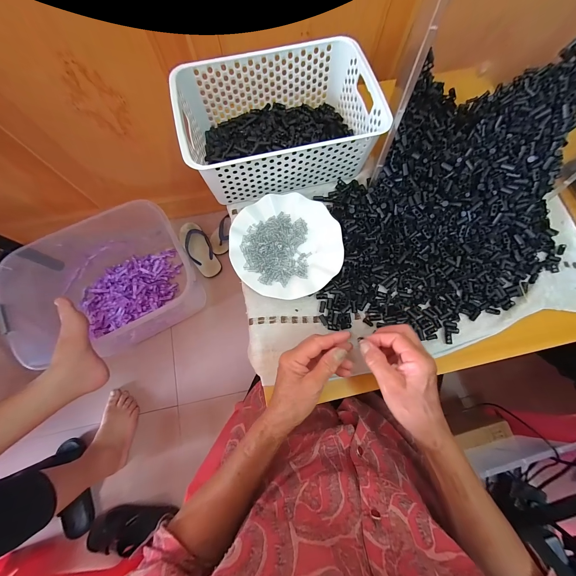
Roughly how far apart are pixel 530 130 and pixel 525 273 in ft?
0.714

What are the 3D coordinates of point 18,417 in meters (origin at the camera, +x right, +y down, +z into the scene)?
(-0.503, 0.241, 0.469)

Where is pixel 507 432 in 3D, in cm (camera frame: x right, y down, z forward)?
(53.4, 35.1, 61.2)

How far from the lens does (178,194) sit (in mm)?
803

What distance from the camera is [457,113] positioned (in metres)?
0.433

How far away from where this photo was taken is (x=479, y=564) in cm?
26.8

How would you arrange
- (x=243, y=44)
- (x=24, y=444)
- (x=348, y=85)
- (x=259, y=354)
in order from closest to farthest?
1. (x=259, y=354)
2. (x=348, y=85)
3. (x=243, y=44)
4. (x=24, y=444)

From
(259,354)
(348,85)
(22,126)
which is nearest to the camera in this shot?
(259,354)

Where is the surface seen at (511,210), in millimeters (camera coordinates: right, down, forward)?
(348, -121, 393)

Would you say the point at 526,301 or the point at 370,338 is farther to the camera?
the point at 526,301

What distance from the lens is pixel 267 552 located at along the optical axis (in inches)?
8.37

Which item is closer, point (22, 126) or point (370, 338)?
point (370, 338)

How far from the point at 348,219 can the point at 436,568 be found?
41.6 cm

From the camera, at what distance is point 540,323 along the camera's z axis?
1.635 ft

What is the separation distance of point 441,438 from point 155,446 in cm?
89.3

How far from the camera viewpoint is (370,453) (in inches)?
13.45

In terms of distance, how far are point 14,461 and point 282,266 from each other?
891 millimetres

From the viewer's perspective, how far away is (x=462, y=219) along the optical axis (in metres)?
0.404

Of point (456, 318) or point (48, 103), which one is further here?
point (48, 103)

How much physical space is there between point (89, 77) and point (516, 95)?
75.8 centimetres

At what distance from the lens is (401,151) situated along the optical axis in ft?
1.249

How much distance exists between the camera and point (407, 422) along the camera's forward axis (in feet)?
0.929

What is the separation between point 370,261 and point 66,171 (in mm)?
827
